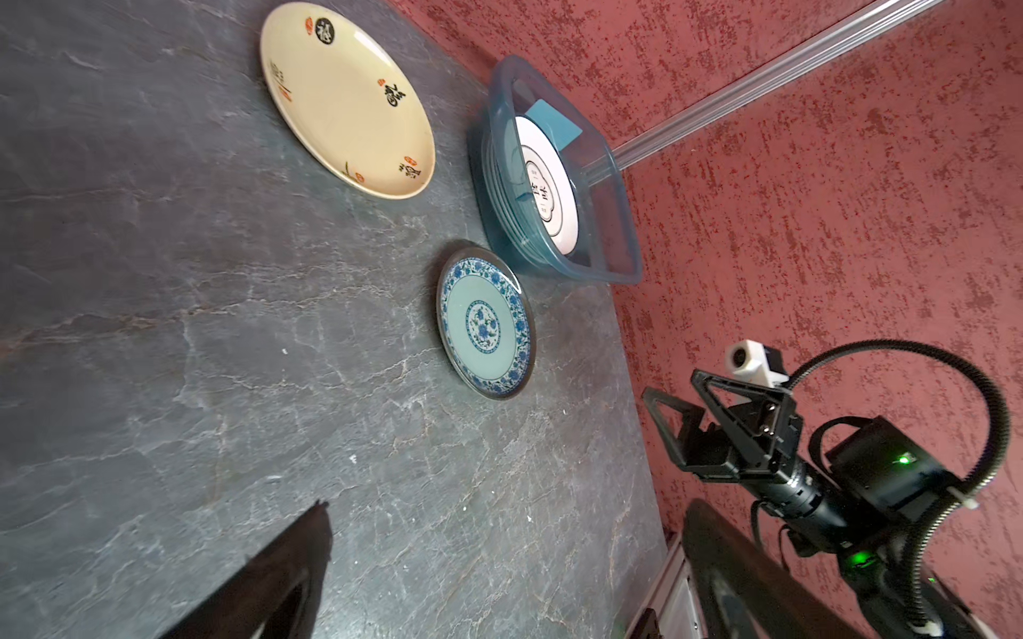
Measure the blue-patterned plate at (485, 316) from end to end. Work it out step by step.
Real size ≈ 15.0 cm
Edge pixels: (467, 248), (504, 398)
Size in the image = √((504 − 467)² + (398 − 248)²) = 154 px
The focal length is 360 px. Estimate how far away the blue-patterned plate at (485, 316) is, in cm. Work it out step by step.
Distance from the camera = focal length × real size ÷ size in the image = 360 × 15.0 ÷ 154 = 35.1 cm
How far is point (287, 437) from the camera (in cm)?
21.8
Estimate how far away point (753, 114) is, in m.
0.658
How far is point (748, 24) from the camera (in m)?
0.537
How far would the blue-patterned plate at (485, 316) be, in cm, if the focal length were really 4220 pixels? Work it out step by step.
Distance from the camera = focal length × real size ÷ size in the image = 4220 × 15.0 ÷ 154 = 411.0 cm
